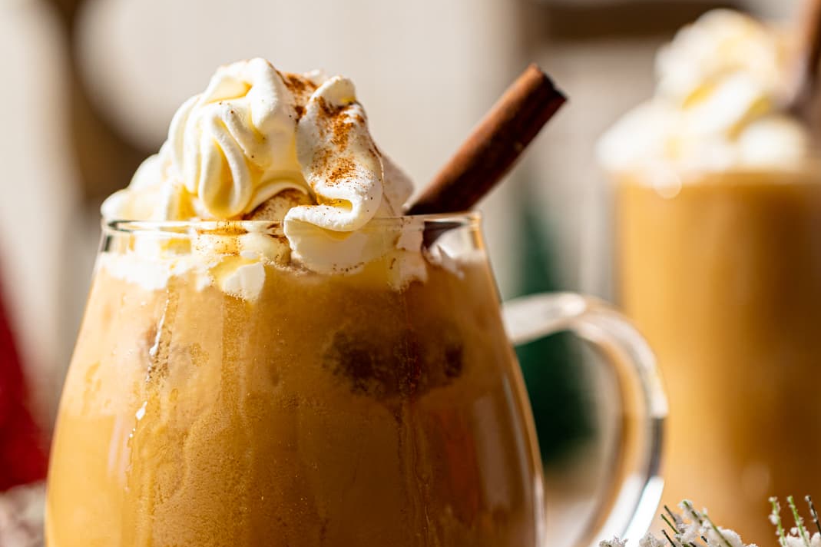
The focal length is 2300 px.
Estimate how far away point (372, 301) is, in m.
0.433
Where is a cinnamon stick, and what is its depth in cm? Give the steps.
Location: (491, 146)
Endpoints: (428, 215), (550, 79)
Size in pixels = sqrt((550 - 428)^2 + (215 - 79)^2) = 183 px
Physical size ≈ 3.7 cm
Depth = focal length * physical size / size in pixels = 2300 * 3.7 / 183 = 46.5 cm
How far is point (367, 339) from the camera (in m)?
0.432
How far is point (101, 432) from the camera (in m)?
0.441
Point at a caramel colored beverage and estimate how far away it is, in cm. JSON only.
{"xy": [311, 435], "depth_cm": 42.7}
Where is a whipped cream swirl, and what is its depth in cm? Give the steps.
Location: (268, 154)
Endpoints: (105, 201), (395, 165)
Size in pixels = sqrt((395 - 105)^2 + (201 - 165)^2) = 292 px
Physical size ≈ 5.5 cm
Depth = focal length * physical size / size in pixels = 2300 * 5.5 / 292 = 43.3 cm
